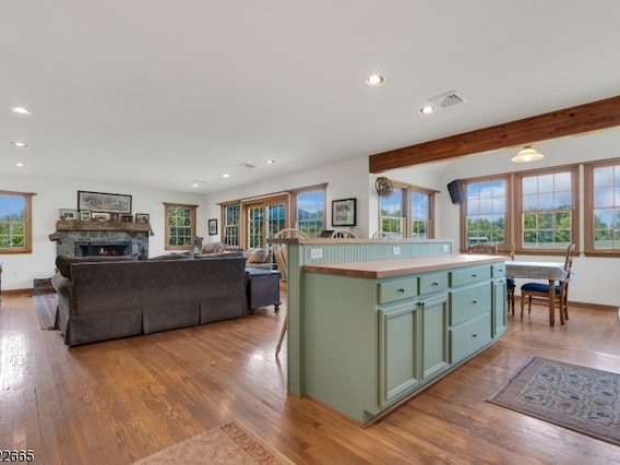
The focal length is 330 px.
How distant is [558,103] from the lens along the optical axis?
10.8 ft

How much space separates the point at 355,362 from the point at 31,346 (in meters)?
3.42

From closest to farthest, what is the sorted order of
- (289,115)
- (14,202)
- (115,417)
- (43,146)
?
1. (115,417)
2. (289,115)
3. (43,146)
4. (14,202)

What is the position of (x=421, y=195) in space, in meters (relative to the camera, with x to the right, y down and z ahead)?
(2.34, -0.76, 6.84)

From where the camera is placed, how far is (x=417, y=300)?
7.23 feet

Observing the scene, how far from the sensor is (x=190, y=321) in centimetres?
416

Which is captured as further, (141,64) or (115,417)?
(141,64)

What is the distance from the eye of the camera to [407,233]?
20.7 feet

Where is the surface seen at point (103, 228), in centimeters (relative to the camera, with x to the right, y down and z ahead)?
(-468, -9, 775)

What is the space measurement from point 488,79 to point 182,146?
4.00 metres

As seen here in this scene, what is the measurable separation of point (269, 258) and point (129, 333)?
3.13m

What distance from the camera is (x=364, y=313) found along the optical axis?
1.95 meters

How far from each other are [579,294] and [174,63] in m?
6.34

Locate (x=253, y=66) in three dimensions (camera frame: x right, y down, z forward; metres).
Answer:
(-0.44, -1.30, 2.62)

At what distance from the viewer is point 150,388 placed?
248 cm

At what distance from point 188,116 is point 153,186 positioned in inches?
211

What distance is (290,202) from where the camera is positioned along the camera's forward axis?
7.12 m

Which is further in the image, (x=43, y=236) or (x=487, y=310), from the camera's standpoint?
(x=43, y=236)

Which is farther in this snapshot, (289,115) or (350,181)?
(350,181)

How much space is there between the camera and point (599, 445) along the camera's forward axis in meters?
1.71

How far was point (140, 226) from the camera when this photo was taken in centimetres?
820

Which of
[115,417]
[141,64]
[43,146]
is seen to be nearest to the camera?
[115,417]

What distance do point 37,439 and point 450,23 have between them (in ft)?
11.2
